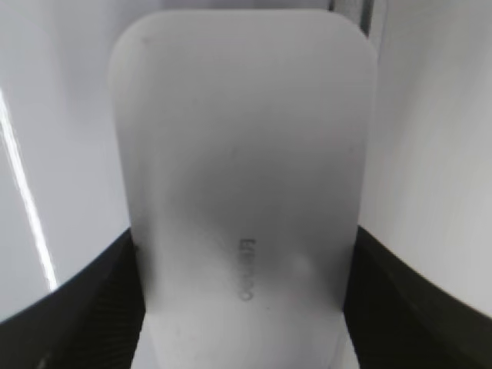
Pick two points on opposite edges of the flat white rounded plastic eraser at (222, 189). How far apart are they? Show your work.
Actual size ≈ 6.1 cm
Opposite edges: (126, 189), (360, 189)
Size in pixels = 360 − 126 = 234 px
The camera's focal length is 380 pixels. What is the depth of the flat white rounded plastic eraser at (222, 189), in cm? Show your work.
Distance = focal length × actual size ÷ size in pixels = 380 × 6.1 ÷ 234 = 9.9 cm
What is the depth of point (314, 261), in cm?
10.6
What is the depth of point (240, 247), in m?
0.102
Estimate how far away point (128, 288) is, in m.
0.096
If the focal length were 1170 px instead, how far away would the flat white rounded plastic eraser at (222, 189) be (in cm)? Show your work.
Distance = focal length × actual size ÷ size in pixels = 1170 × 6.1 ÷ 234 = 30.5 cm
